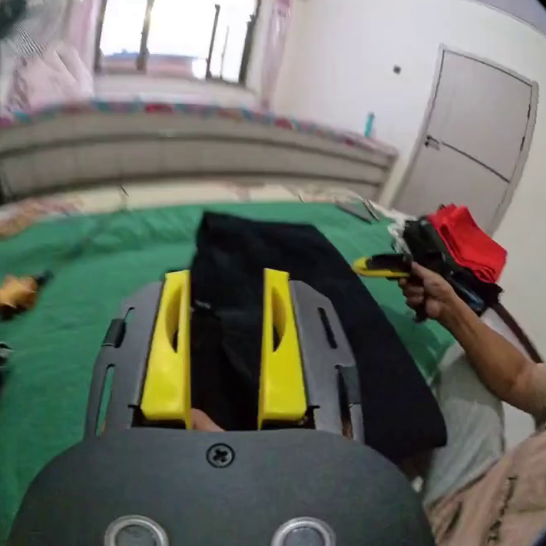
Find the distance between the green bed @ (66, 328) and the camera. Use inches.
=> 12.4 in
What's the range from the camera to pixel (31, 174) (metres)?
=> 0.780 m
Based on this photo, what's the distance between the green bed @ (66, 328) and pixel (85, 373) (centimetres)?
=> 11.3 cm
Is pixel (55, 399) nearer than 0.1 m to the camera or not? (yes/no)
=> no
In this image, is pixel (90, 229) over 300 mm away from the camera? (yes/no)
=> yes
